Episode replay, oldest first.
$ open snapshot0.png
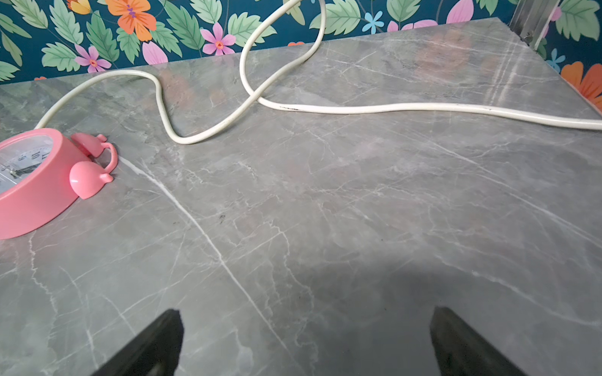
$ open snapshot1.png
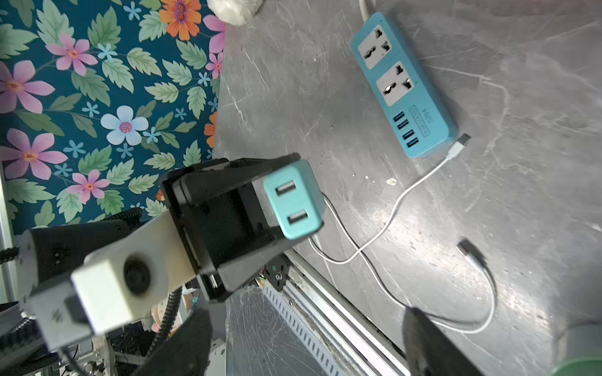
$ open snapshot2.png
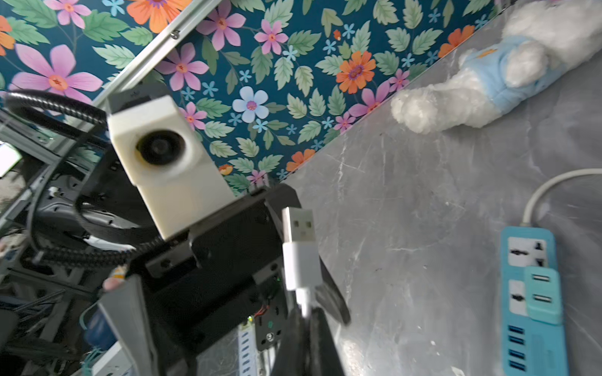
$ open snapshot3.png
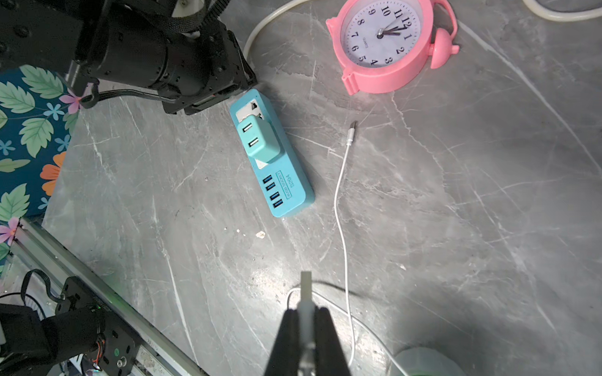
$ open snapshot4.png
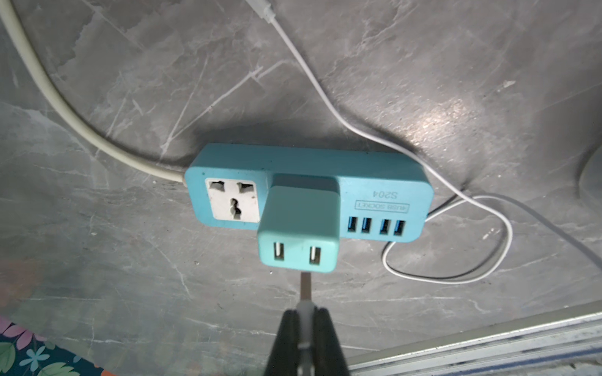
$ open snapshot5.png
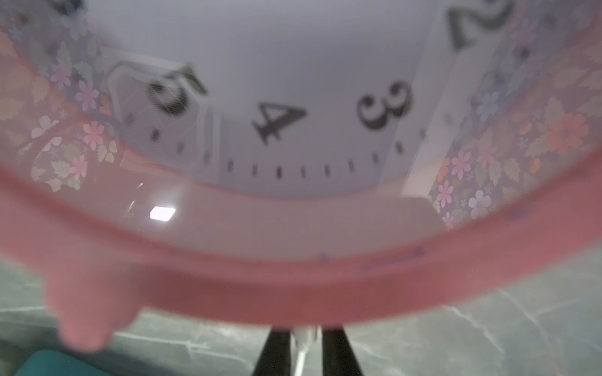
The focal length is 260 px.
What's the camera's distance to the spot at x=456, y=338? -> 10.4 cm.
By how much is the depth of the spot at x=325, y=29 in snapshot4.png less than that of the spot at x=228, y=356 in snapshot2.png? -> 36.5 cm.
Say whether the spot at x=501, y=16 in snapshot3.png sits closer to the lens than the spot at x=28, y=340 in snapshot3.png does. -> Yep.
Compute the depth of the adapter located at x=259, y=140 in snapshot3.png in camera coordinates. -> 28.7 cm.
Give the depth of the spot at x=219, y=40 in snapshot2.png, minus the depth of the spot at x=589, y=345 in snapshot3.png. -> 30.5 cm.
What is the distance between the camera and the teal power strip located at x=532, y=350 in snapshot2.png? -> 26.3 cm.
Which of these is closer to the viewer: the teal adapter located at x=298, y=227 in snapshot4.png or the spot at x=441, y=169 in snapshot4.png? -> The teal adapter located at x=298, y=227 in snapshot4.png.
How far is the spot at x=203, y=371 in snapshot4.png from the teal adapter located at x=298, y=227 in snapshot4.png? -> 40.6 cm.
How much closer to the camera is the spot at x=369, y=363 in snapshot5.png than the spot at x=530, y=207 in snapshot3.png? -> 13.1 cm.
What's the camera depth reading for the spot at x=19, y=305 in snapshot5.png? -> 9.1 cm.
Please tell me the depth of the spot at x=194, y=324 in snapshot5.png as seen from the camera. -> 9.7 cm.
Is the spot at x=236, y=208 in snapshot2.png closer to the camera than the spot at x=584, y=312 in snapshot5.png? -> Nope.
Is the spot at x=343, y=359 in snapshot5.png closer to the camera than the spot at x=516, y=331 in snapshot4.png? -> Yep.
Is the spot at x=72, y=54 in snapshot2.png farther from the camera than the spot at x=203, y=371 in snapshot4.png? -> Yep.
